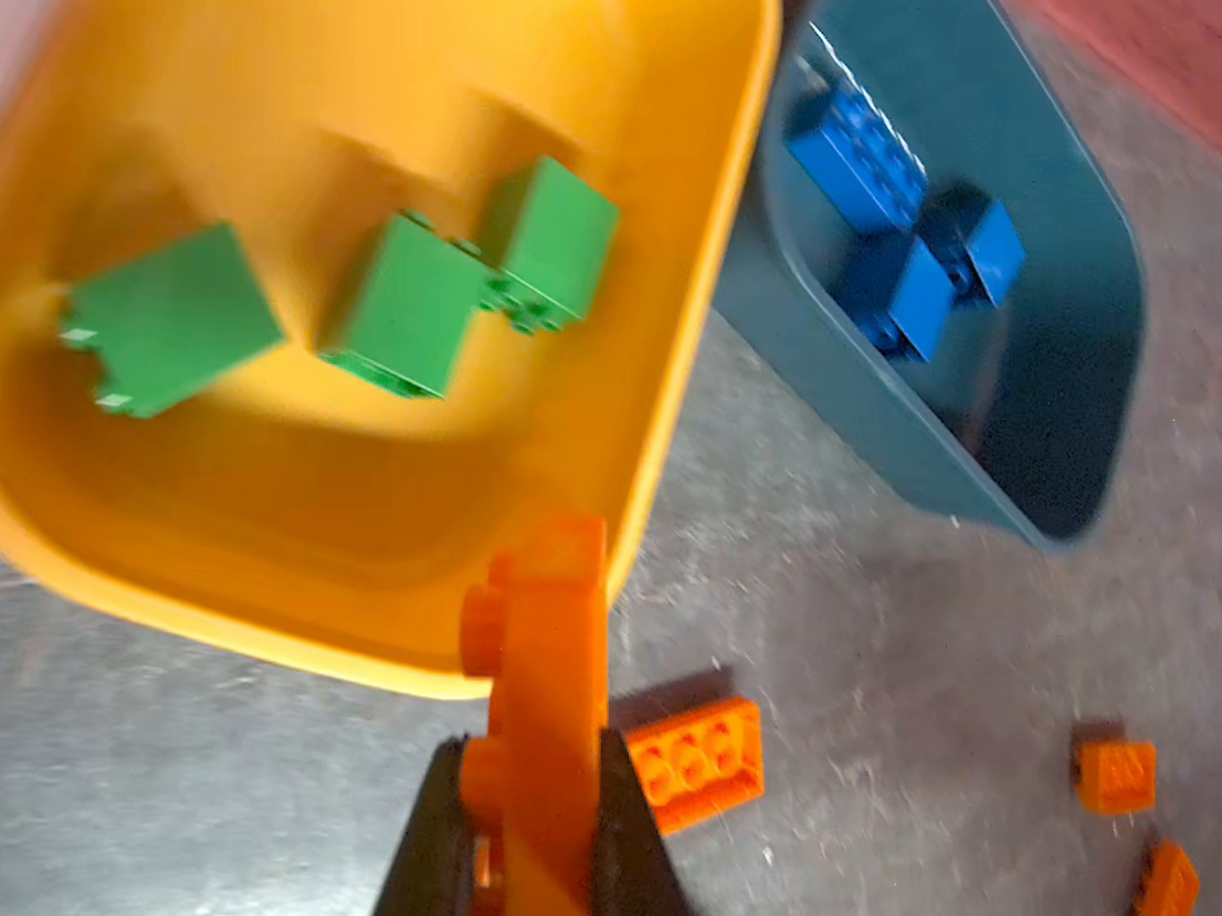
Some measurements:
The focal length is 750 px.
Question: Would the chunky blue lego at (853, 153) need a longer hook than the green brick at (175, 318) to pull it in to the camera?
Answer: yes

Question: Suppose the image is a map with north at the top. Is the chunky blue lego at (853, 153) north of the green brick at (175, 318)?
Answer: yes

Question: If the blue brick at (964, 227) and the green brick at (175, 318) exchange spots in this image, where does the green brick at (175, 318) sit relative to the blue brick at (964, 227), left or right?
Answer: right

Question: Numbering the items starting from the image's right edge, which gets number 1, the chunky blue lego at (853, 153) or the green brick at (175, 318)?
Answer: the chunky blue lego

